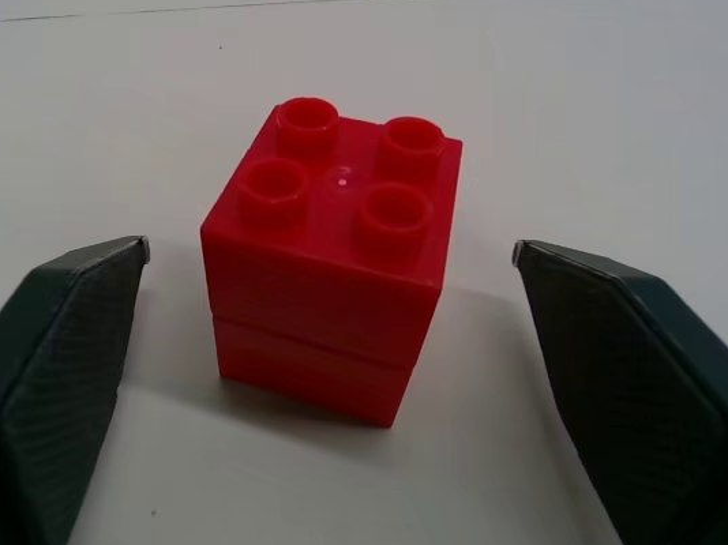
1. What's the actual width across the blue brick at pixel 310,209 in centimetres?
not in view
2. Give the pixel coordinates of a red brick.
333,266
